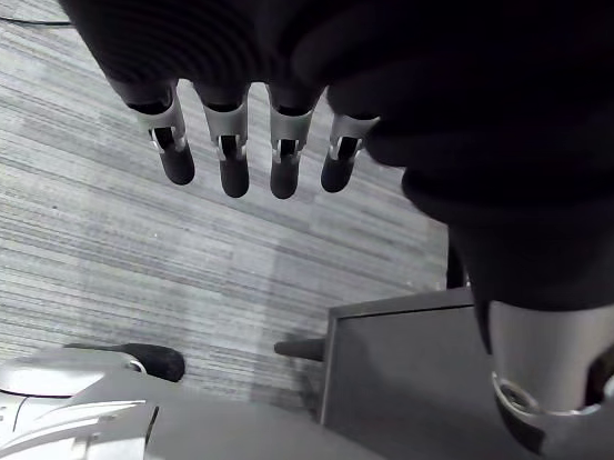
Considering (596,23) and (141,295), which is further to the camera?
(141,295)

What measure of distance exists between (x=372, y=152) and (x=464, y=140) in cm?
1.9

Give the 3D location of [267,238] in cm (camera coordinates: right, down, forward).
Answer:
(-8.2, 1.7, 67.2)

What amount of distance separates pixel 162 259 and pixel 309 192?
329 mm

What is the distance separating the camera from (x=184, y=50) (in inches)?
2.65

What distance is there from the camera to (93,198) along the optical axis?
0.556 m

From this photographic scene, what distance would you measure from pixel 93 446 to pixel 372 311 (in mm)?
321

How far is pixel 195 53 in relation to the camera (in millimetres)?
68

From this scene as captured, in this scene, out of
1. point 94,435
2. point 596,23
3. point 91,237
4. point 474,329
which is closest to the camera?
point 596,23

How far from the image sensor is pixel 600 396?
67 millimetres

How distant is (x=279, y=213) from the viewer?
694 millimetres

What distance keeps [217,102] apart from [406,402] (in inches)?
11.25

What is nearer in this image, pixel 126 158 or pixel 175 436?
pixel 175 436

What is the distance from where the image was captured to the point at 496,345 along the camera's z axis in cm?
7.2

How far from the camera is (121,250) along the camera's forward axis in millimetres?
559

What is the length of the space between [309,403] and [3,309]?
53.1 cm

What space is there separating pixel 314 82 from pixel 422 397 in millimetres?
287

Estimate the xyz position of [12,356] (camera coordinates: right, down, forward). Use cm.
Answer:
(-43.2, 18.5, 47.3)

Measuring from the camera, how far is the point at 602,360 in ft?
0.204

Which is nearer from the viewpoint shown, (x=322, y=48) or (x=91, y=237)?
(x=322, y=48)

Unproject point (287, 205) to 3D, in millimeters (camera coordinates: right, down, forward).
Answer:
(-43, -53, 705)

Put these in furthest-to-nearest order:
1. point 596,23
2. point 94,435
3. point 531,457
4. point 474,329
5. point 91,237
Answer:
point 91,237 > point 474,329 > point 531,457 > point 94,435 > point 596,23

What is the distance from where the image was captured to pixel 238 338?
2.002 feet
